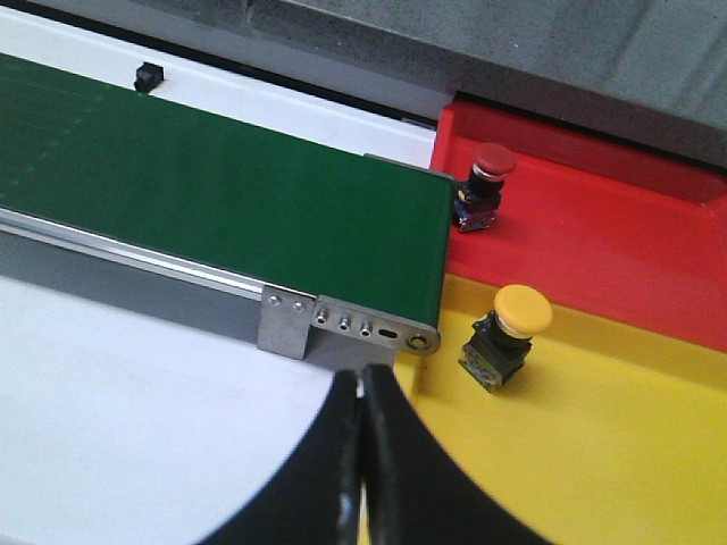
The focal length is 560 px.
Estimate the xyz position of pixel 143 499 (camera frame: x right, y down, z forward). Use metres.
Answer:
(-0.120, 0.133, 0.313)

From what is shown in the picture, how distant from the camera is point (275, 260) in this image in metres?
0.355

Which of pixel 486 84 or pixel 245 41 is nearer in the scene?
pixel 486 84

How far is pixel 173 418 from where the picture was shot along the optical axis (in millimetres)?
347

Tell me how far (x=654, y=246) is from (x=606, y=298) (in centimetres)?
10.5

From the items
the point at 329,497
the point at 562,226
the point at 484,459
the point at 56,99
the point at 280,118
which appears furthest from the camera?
the point at 280,118

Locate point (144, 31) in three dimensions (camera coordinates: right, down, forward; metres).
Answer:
(-0.233, -0.247, 0.611)

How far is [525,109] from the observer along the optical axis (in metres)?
0.586

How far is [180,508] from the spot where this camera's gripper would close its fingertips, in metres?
0.246

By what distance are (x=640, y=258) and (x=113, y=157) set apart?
0.460m

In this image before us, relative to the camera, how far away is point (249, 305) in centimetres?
41.3

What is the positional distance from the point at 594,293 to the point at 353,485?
1.499ft

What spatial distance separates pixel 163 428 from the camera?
0.341 metres

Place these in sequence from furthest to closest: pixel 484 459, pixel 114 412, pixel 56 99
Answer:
pixel 56 99 > pixel 484 459 > pixel 114 412

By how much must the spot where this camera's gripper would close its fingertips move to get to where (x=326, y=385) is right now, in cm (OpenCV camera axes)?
(-2.6, 5.4, 26.5)

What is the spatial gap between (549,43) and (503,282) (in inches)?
11.80

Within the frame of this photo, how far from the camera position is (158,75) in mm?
578

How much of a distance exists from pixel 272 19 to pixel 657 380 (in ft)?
1.562

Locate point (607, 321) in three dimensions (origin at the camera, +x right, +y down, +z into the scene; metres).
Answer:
(0.187, 0.047, 0.426)

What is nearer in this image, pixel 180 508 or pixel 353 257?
pixel 180 508

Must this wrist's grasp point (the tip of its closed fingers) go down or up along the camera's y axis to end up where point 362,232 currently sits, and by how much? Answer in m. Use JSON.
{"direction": "up", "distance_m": 0.051}

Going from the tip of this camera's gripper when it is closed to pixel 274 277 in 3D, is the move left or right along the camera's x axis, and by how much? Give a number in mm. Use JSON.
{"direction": "left", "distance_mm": 56}

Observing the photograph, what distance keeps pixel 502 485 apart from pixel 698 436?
16.2 cm

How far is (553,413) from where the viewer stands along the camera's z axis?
397mm

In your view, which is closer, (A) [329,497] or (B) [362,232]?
(A) [329,497]

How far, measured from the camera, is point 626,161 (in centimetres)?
58.7

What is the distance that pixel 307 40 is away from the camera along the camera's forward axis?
0.568 m
